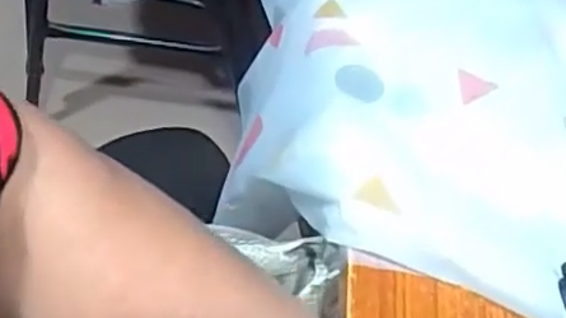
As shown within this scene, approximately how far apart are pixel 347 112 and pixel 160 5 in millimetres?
578

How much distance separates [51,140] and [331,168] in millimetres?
188

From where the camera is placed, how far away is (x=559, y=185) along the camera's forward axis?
0.452 metres

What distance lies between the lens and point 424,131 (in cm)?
45.6

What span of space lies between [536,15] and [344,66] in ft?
0.427

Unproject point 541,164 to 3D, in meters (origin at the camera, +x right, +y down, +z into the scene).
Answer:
(0.156, 0.004, 0.457)

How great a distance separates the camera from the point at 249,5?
3.101ft

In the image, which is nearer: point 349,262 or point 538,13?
point 349,262

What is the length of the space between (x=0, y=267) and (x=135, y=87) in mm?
964

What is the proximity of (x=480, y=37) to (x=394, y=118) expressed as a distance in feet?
0.265

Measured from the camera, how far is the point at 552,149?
0.460 m

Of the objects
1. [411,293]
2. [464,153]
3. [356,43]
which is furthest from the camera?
[356,43]

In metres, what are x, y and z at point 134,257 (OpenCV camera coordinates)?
(-0.055, 0.036, 0.290)

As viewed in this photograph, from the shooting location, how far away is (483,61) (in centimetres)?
47.3

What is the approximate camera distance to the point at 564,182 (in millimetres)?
453

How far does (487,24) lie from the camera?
19.06 inches

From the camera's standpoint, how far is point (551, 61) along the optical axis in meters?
0.480

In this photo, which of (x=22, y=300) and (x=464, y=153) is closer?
(x=22, y=300)

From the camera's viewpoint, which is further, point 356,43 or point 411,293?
point 356,43

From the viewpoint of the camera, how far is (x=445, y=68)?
47.0 cm

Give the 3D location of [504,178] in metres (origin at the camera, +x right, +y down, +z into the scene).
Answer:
(0.132, 0.012, 0.450)

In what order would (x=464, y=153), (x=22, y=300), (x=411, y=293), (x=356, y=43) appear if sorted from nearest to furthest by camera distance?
(x=22, y=300) < (x=411, y=293) < (x=464, y=153) < (x=356, y=43)

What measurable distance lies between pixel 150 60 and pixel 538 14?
0.868m
